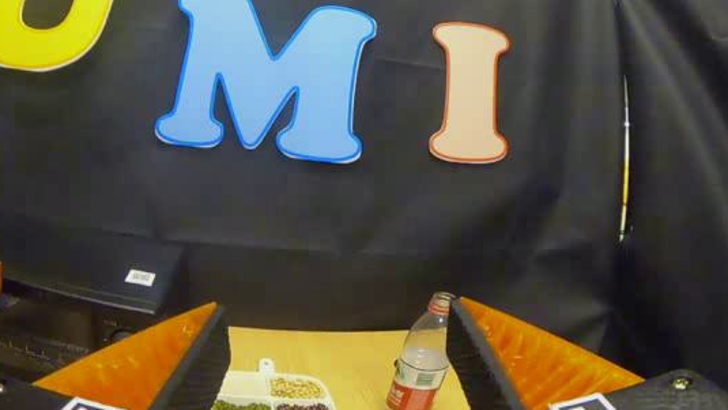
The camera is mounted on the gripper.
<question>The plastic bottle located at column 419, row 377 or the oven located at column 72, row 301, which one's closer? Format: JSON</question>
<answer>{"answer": "oven"}</answer>
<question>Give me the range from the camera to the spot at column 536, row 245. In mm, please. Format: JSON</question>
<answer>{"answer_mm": 886}</answer>
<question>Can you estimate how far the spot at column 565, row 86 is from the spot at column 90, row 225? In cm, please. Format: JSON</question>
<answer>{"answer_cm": 100.2}</answer>
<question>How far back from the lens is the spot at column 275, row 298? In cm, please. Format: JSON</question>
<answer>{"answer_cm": 71.5}</answer>
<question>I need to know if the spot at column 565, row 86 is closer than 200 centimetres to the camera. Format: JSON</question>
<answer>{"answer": true}</answer>
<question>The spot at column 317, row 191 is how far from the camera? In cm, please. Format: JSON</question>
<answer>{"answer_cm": 71.2}</answer>
